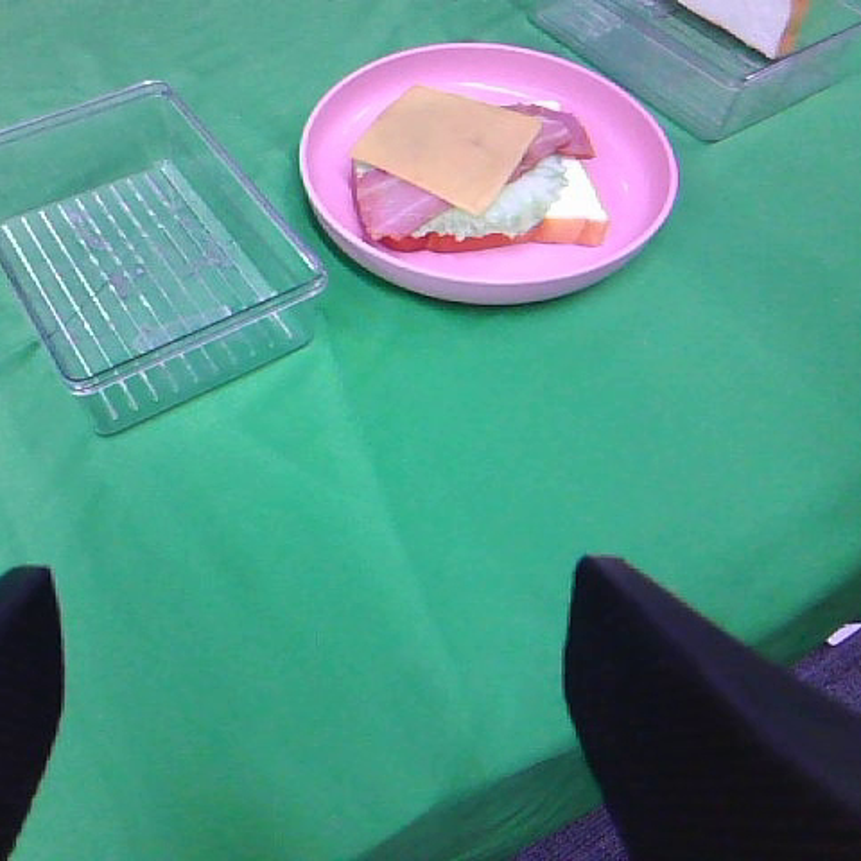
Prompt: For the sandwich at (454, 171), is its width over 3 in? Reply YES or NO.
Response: YES.

